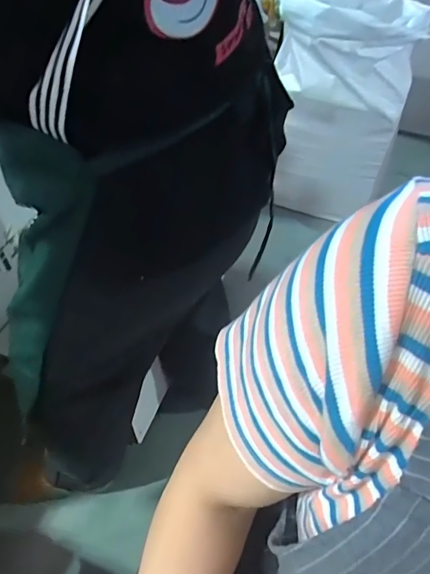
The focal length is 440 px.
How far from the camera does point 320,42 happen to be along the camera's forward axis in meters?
1.139

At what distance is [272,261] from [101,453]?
0.790 m

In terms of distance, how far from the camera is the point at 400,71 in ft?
3.882

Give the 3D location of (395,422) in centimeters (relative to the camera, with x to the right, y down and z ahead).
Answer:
(7.6, 5.8, 18.9)

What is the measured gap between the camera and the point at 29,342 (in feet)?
1.866

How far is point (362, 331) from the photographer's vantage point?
0.184 metres

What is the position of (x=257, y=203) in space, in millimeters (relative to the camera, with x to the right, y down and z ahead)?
(45, -90, 486)

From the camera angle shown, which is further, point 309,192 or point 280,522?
point 309,192

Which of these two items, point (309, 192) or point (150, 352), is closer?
point (150, 352)

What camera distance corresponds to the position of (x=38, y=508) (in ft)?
3.067

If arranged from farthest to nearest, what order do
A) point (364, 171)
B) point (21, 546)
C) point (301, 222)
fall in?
point (301, 222)
point (364, 171)
point (21, 546)

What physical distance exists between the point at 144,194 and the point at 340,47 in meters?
0.911

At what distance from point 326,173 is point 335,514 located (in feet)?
4.278

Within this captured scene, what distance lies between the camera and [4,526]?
2.947 feet

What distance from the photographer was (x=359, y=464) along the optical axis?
0.207 meters

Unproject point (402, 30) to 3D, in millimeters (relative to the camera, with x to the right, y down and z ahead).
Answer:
(443, -606, 1106)

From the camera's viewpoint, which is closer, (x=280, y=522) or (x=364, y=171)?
(x=280, y=522)

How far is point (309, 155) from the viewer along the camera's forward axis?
1401 mm

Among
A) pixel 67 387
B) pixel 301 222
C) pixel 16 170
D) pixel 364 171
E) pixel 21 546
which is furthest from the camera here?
pixel 301 222

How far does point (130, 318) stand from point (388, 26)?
971 millimetres

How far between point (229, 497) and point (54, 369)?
37.7 cm

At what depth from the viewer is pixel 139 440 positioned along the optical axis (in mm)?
994

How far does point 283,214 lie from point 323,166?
21.7cm
